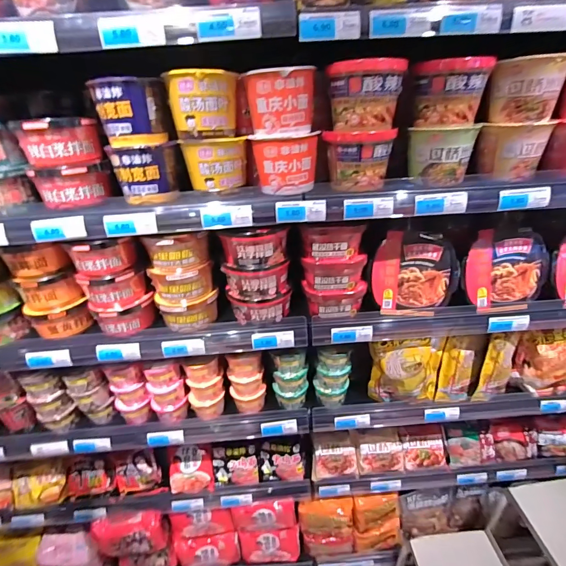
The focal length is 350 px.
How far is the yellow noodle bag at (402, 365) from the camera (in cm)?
92.3
